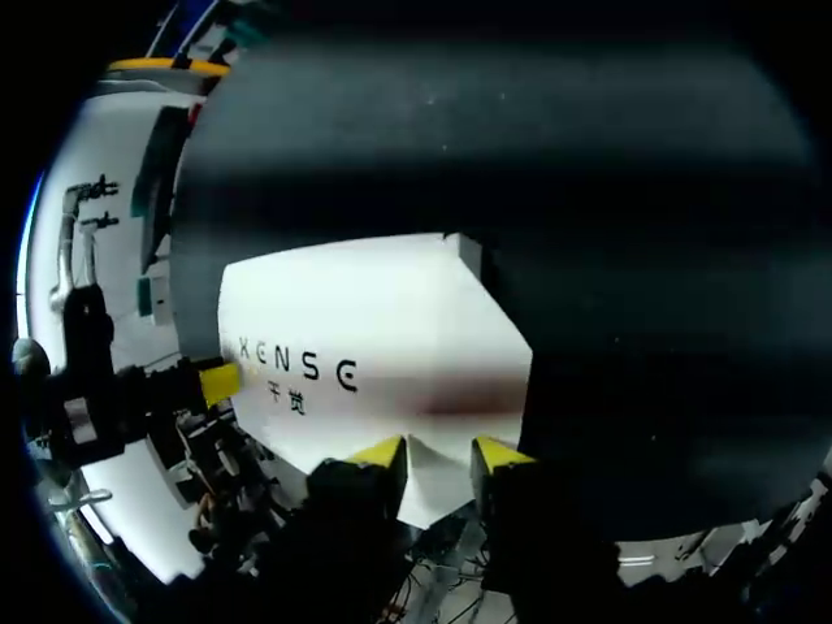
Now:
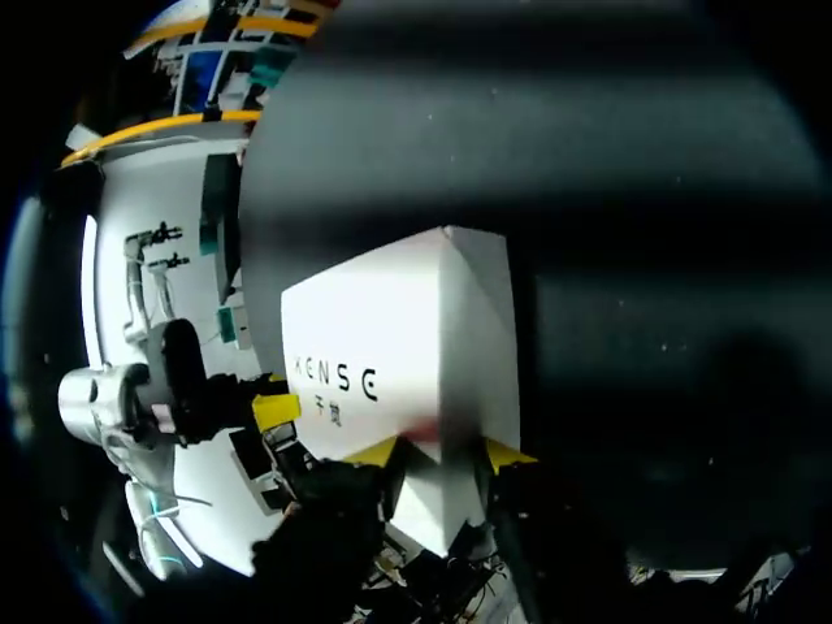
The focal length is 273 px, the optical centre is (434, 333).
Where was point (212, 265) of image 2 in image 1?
[139, 229]
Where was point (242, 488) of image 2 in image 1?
[156, 478]
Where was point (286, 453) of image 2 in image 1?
[197, 439]
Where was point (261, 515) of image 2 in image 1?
[178, 508]
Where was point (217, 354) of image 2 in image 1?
[133, 329]
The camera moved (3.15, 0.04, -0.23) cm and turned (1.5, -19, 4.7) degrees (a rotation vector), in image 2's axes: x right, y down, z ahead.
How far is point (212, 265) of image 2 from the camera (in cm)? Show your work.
Same point in image 1: (139, 229)
Lens distortion: too large to triangulate
Depth ~ 211.5 cm
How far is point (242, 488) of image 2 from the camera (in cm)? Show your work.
Same point in image 1: (156, 478)
Lens distortion: too large to triangulate
Depth ~ 226.1 cm
